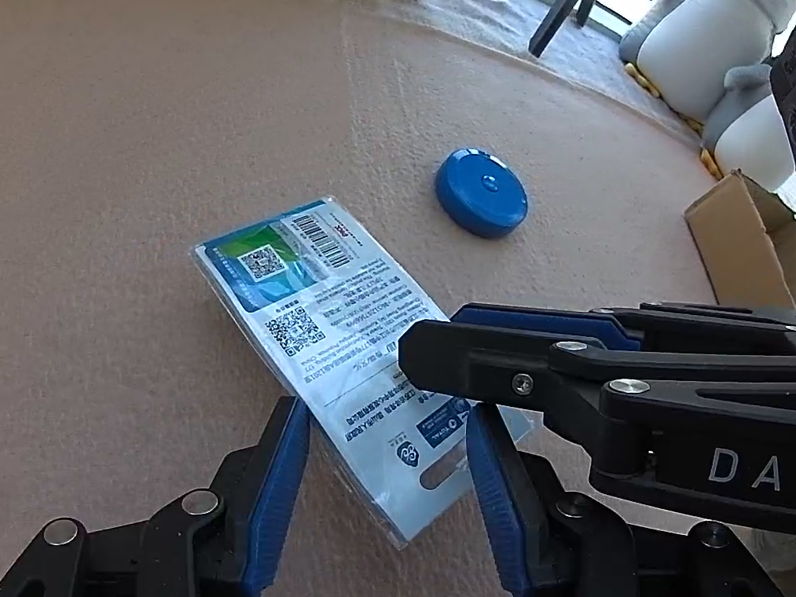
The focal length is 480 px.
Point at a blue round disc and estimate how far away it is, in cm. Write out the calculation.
Location: (480, 192)
Edge pixels: (446, 159), (515, 227)
Span in the image = √((515 − 446)² + (227 − 159)²) = 97 px
Real span ≈ 4.7 cm
Depth = focal length × real span ÷ span in the image = 480 × 4.7 ÷ 97 = 23.3 cm
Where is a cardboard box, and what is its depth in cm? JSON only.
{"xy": [755, 248], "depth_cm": 28.3}
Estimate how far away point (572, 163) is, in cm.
30.6
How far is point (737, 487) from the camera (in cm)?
4.9
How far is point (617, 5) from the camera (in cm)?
52.1
